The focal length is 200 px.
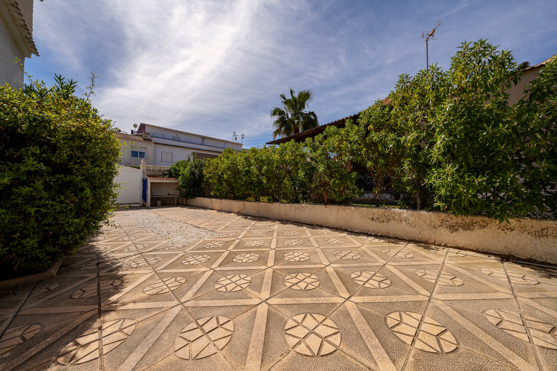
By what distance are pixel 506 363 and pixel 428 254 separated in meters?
2.34

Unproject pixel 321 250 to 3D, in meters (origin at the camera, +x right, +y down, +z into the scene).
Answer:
(0.80, 1.22, 3.76)

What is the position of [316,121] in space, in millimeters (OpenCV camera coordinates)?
(2742, -4669, 14750)

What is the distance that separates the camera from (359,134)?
16.2 feet

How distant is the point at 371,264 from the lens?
3.08m

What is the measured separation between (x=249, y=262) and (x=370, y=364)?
2188mm

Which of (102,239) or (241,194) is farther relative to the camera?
(241,194)

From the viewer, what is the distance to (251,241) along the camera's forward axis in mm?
4457

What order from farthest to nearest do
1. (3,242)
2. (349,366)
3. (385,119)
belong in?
(385,119)
(3,242)
(349,366)

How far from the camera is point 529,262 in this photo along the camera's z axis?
3.12 metres

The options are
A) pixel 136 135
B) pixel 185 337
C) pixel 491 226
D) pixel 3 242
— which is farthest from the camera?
pixel 136 135

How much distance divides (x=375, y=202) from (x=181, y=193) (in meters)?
12.4

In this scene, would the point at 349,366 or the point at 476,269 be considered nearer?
the point at 349,366

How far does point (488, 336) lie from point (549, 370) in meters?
0.30

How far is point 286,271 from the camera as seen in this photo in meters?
2.89

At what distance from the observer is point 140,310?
80.0 inches

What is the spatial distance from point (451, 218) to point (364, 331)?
338 cm

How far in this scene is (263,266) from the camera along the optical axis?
10.2ft

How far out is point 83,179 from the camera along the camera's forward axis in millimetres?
2953

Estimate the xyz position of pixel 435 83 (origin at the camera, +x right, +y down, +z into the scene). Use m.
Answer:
(3.12, -2.04, 4.03)

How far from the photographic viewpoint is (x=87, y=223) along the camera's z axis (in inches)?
123

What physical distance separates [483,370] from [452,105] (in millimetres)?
3745
